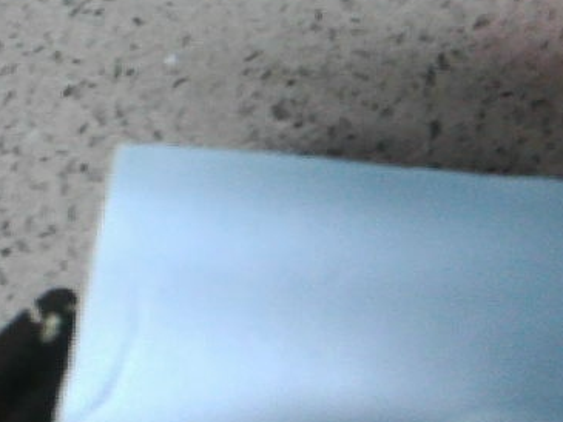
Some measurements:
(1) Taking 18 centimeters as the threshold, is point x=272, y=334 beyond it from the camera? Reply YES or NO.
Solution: NO
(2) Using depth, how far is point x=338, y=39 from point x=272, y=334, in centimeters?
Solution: 8.0 centimeters
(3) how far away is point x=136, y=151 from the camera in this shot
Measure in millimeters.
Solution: 87 millimeters
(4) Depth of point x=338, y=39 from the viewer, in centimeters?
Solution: 14.6 centimeters
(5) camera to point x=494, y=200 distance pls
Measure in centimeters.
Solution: 8.2 centimeters
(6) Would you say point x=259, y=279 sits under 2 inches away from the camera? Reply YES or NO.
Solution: NO
